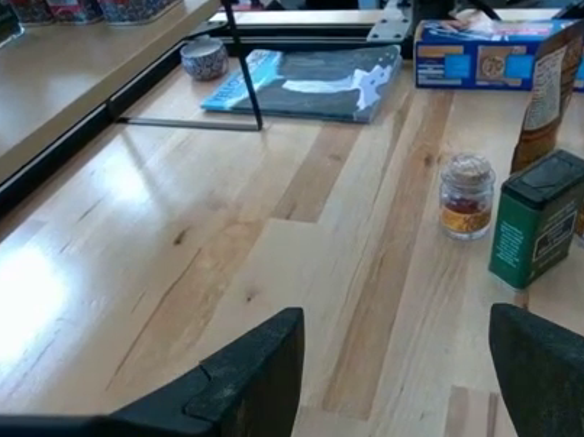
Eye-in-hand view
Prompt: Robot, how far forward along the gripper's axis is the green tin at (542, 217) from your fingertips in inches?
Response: 7.0 in

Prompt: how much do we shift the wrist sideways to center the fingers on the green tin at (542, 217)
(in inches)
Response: 4.2 in right

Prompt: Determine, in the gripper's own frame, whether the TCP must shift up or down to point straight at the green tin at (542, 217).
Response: down

